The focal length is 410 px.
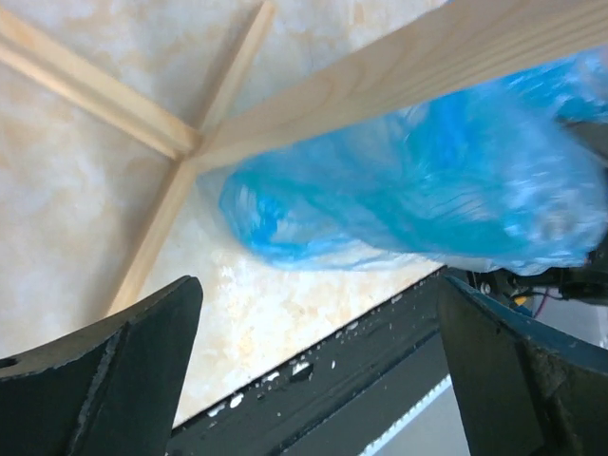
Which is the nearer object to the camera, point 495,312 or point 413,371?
point 495,312

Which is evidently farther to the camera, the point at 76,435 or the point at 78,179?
the point at 78,179

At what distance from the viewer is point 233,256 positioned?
31.4 cm

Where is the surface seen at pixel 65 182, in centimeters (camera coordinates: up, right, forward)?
(2.7, -14.4, 25.0)

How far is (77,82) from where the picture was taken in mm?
222

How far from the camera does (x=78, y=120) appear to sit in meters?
0.26

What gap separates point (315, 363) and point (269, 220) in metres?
0.15

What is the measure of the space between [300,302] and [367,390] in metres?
0.11

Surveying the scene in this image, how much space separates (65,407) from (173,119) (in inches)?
7.93

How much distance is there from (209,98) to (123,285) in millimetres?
146

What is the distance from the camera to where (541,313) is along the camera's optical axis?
58.9 cm

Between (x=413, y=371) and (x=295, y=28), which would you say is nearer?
(x=295, y=28)

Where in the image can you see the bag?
[440,181]

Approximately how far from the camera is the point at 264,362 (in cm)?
32.9

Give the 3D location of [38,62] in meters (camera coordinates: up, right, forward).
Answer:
(0.086, -0.138, 0.216)

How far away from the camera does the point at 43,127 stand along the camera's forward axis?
0.24 m

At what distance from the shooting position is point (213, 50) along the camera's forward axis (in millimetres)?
306

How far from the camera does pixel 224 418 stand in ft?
1.00
